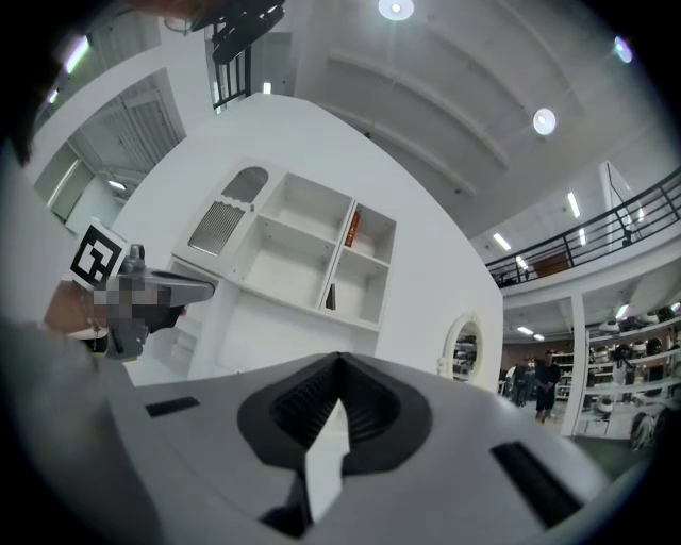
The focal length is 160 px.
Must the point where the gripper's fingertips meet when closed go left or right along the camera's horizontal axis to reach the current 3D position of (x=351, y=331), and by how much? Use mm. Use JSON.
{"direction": "right", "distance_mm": 57}

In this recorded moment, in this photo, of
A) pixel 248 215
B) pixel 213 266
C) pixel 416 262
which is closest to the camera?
pixel 213 266

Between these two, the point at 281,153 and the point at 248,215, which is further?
the point at 281,153

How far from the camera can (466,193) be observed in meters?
3.93

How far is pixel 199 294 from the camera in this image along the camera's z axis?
0.17 meters

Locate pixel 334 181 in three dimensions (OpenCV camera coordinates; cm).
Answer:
(-6.4, -71.6, 113.5)

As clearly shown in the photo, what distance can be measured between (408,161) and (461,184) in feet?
5.93

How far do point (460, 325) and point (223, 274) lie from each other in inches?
61.83

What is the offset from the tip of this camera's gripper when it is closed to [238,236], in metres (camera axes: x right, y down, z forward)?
(-0.425, -0.208, 0.482)

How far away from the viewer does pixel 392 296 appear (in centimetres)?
101.3

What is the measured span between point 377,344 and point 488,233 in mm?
5606

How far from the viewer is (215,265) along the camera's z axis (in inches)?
20.94

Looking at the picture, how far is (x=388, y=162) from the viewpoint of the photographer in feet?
4.76

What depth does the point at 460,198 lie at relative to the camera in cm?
410.9

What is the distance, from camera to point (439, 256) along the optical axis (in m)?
1.27

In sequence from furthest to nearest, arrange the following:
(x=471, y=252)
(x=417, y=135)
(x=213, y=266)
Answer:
1. (x=417, y=135)
2. (x=471, y=252)
3. (x=213, y=266)

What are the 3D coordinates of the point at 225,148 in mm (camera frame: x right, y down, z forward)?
(-980, -1046, 945)

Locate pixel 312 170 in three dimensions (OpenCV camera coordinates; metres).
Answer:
(-0.237, -0.800, 1.104)

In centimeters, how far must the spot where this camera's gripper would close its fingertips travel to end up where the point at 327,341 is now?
79.7

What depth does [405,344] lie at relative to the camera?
956 millimetres

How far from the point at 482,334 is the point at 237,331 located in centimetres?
188.6

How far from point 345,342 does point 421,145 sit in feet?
17.02

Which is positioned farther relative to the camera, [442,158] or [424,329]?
[442,158]

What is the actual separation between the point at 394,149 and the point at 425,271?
4.37m

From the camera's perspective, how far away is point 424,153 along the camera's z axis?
3578mm

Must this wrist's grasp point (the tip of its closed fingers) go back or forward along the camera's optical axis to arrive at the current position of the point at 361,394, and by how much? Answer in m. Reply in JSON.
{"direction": "back", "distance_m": 0.024}

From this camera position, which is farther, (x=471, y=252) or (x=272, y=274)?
(x=471, y=252)
